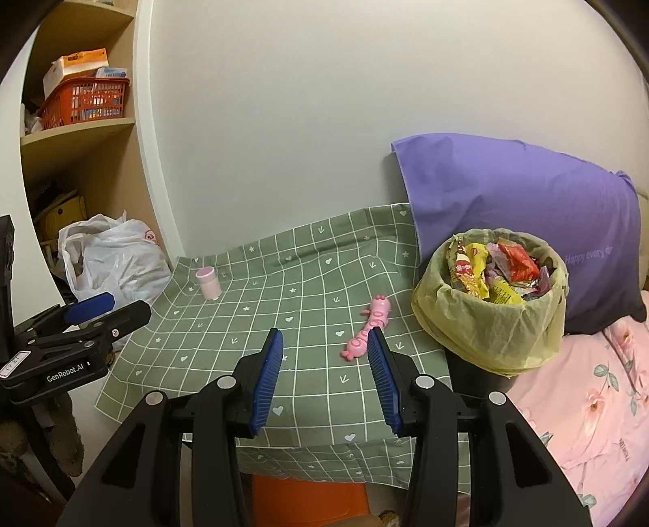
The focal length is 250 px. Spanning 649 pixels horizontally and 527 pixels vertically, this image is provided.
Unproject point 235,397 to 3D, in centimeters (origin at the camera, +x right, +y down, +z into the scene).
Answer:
(-2.9, 4.1, 7.3)

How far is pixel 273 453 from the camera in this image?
39.3cm

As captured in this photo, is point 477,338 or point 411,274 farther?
point 411,274

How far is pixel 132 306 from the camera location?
0.462 ft

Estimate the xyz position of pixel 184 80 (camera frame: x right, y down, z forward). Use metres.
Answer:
(-0.345, -0.482, 0.417)

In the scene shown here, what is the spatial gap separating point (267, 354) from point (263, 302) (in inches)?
17.95

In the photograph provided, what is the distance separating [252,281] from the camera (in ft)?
2.042

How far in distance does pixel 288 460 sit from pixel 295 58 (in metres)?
0.870

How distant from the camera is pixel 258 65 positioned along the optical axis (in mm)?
416

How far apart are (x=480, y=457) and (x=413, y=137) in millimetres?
560

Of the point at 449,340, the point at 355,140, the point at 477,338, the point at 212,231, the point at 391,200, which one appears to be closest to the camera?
the point at 477,338

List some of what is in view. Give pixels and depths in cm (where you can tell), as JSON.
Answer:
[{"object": "pillow", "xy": [527, 203], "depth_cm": 39.9}, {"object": "orange basket", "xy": [83, 101]}, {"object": "bin", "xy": [487, 324], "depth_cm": 25.4}, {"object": "toy", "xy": [379, 311], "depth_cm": 42.9}]

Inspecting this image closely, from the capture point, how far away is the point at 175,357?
15.87 inches

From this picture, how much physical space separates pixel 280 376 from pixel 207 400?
316 millimetres

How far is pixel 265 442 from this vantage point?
0.309 m

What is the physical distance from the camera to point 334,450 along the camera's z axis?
37.3cm

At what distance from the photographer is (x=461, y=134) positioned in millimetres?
451

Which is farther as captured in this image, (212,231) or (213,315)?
(212,231)
